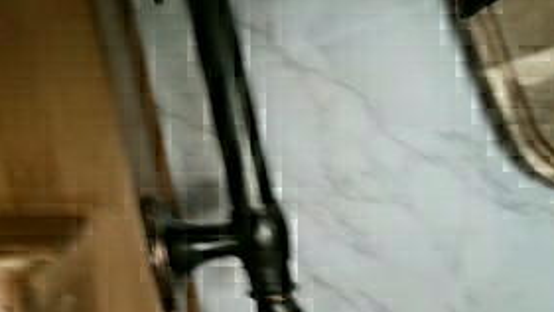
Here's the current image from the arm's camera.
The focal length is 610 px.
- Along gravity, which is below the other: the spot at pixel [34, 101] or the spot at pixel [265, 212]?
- The spot at pixel [265, 212].
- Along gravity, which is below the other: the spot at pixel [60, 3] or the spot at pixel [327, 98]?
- The spot at pixel [327, 98].
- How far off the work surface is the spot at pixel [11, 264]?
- 17.7 cm.
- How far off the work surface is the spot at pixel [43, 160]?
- 12.8 cm.
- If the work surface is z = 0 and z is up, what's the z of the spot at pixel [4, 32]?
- 12.8 cm.
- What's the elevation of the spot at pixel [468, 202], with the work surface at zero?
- 0.0 cm.
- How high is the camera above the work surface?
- 36.2 cm.
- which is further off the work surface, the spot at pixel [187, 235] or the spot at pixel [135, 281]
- The spot at pixel [135, 281].
